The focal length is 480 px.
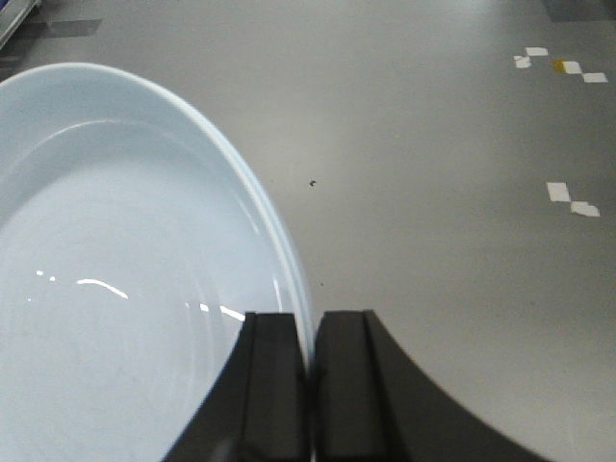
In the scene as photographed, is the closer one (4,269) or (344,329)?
(344,329)

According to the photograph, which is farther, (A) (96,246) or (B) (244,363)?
(A) (96,246)

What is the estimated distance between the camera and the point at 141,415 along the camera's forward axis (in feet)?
0.492

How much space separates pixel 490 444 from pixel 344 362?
3.3cm

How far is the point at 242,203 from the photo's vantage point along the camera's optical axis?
0.141 meters

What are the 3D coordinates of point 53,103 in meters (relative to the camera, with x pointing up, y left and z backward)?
(0.036, 0.082, -0.155)

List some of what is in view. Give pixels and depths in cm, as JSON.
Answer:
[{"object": "pale bluish-white plate", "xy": [126, 290], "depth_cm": 15.5}]

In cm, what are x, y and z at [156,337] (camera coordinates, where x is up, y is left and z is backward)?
(-3.8, 4.8, -15.0)

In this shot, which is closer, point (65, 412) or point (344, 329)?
point (344, 329)

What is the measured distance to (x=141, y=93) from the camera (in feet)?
0.460

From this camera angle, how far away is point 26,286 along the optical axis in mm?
167

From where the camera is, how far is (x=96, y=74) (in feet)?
0.475

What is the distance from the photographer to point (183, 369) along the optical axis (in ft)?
0.478

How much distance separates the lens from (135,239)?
0.155m

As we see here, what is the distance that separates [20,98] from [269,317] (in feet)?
0.370

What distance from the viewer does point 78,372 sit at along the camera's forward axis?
159 mm

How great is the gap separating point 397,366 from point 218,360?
0.070 meters

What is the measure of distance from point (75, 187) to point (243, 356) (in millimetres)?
101
